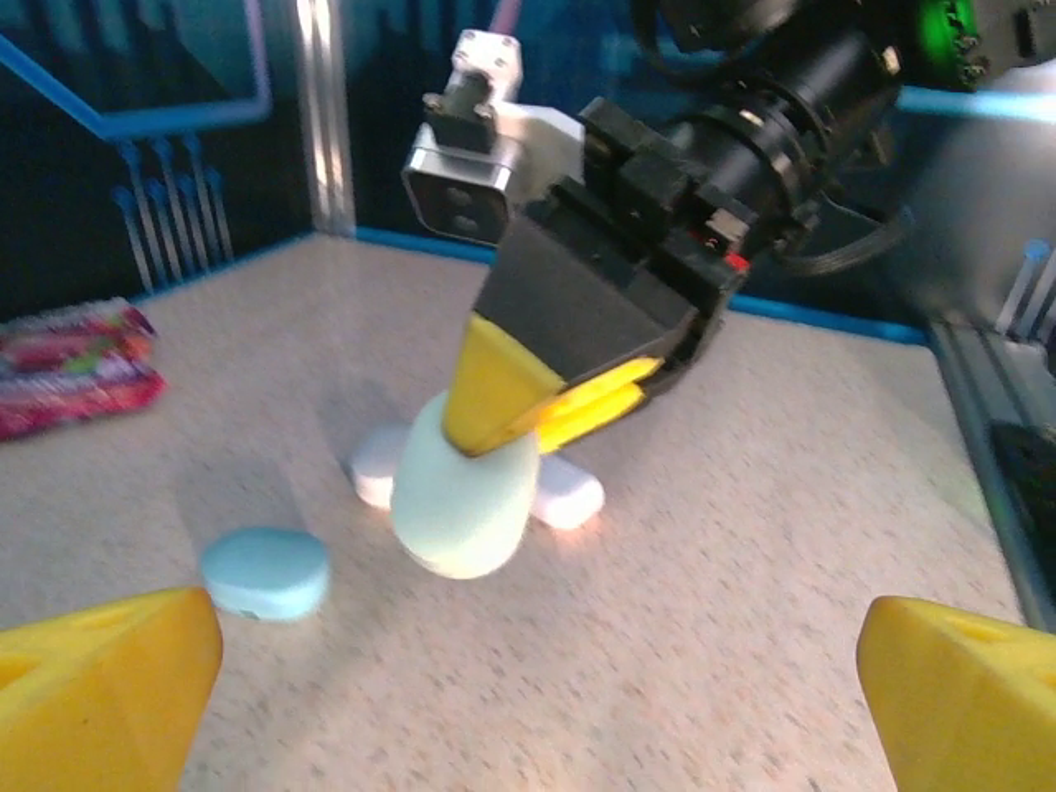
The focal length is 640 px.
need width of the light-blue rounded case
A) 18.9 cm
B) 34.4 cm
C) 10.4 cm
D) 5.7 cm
D

